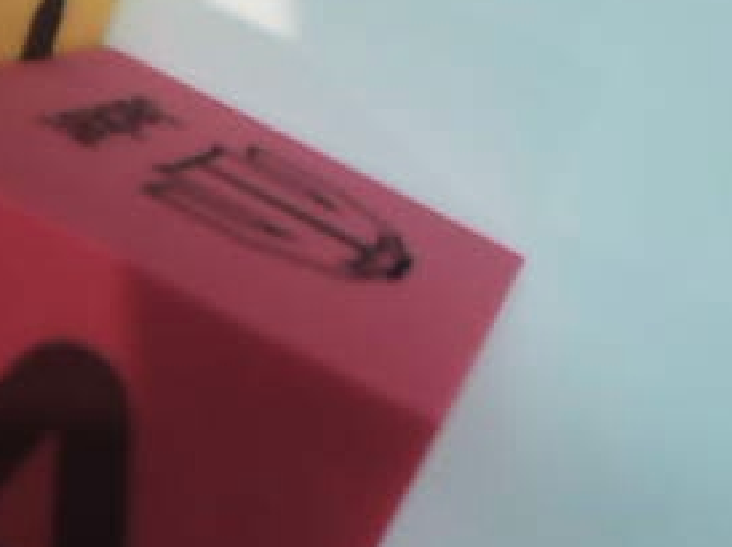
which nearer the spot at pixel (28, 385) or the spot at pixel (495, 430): The spot at pixel (28, 385)
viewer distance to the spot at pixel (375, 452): 8.6 cm
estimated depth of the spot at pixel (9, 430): 9.2 cm
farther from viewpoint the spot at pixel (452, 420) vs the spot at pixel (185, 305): The spot at pixel (452, 420)
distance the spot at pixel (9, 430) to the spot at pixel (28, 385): 0.4 cm
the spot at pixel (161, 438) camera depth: 8.9 cm
